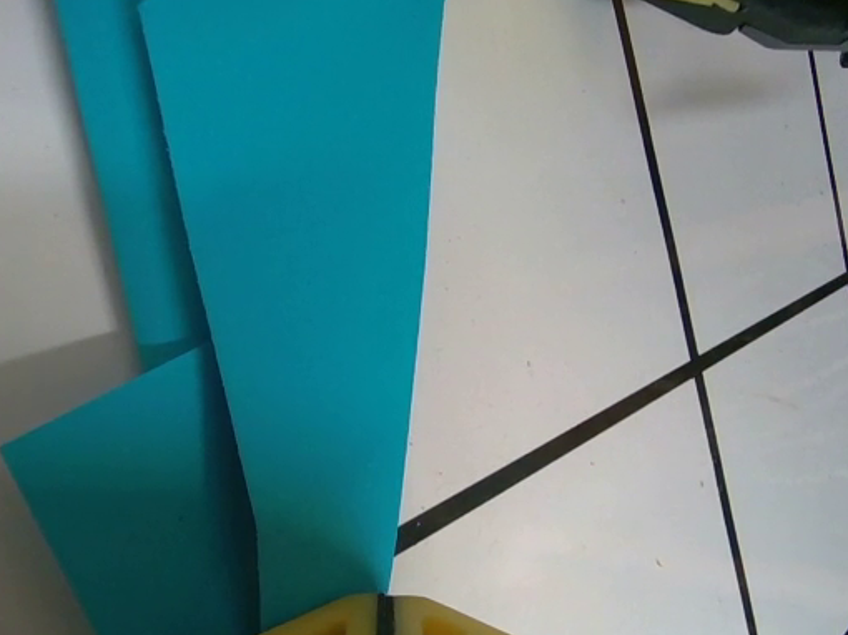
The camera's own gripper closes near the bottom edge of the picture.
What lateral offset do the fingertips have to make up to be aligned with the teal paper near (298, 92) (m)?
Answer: 0.011 m left
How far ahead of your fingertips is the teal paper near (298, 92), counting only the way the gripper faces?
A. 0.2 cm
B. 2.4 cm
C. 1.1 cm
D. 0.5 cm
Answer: B.
